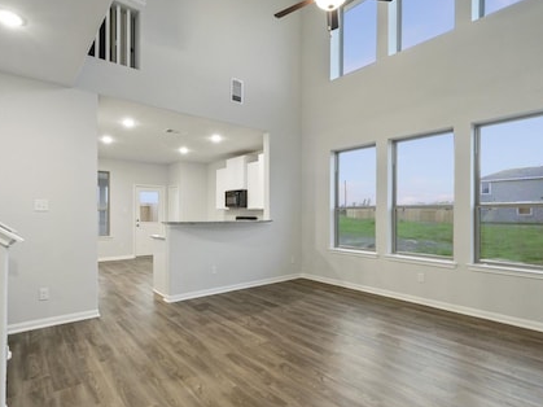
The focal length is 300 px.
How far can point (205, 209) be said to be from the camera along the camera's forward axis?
8.26 meters

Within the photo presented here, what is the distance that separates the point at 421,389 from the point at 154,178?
7563mm

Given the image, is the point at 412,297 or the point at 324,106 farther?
the point at 324,106

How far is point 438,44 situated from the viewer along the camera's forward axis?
14.1ft

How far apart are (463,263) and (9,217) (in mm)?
5154

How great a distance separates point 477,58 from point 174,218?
22.8ft

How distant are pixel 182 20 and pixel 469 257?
4936 mm

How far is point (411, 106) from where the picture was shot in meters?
4.47

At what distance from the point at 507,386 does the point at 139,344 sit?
293 cm

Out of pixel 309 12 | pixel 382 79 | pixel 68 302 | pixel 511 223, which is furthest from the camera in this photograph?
pixel 309 12

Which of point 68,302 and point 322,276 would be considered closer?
point 68,302

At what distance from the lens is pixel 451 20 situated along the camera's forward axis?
14.0 ft

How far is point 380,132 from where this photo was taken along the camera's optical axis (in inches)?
188

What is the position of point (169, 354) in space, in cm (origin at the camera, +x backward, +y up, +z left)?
(-249, -132, 91)

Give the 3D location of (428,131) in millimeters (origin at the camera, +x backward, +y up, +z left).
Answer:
(-4334, 952, -2080)

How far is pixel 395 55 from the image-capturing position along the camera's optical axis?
467cm

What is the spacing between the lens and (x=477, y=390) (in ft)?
7.00

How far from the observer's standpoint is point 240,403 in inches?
73.3

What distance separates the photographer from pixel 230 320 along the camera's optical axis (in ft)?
11.0

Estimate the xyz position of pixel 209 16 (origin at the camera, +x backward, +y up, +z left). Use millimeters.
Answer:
(-4632, 2791, 979)

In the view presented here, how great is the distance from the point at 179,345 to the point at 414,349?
2132mm

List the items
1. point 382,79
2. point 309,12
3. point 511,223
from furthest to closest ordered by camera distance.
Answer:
point 309,12 → point 382,79 → point 511,223

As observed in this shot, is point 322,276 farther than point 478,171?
Yes
